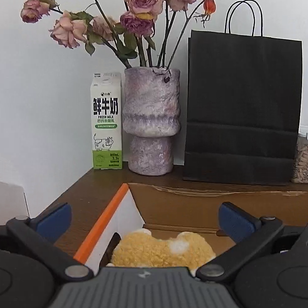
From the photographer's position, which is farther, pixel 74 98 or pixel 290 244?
pixel 74 98

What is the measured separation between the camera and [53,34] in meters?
0.354

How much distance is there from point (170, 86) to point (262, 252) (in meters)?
0.440

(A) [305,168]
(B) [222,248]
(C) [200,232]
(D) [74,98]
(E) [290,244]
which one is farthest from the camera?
(D) [74,98]

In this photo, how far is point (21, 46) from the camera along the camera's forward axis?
24.00 inches

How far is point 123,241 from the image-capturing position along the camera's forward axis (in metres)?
0.217

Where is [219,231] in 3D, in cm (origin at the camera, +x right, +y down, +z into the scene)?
(9.6, 11.3, 31.7)

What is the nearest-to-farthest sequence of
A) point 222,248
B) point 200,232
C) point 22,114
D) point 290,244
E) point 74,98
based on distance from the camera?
1. point 290,244
2. point 222,248
3. point 200,232
4. point 74,98
5. point 22,114

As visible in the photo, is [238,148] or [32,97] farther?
[32,97]

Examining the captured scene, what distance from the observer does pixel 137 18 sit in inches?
13.80

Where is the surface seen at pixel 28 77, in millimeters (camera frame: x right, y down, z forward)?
(-404, -244, 637)

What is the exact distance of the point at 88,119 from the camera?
0.641 meters

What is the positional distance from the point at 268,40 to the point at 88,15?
393mm

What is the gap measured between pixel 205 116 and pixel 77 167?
42.5 centimetres

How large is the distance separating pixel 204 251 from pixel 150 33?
14.90 inches

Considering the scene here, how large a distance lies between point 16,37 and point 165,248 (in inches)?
30.72

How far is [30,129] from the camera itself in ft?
2.257

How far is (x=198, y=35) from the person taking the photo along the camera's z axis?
0.441 metres

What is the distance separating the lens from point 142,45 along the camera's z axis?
43.0 centimetres

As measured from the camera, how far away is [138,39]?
42.5cm

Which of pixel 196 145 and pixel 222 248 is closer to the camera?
pixel 222 248

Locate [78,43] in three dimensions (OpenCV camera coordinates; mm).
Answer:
(-150, -221, 408)

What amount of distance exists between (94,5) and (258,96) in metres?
0.494
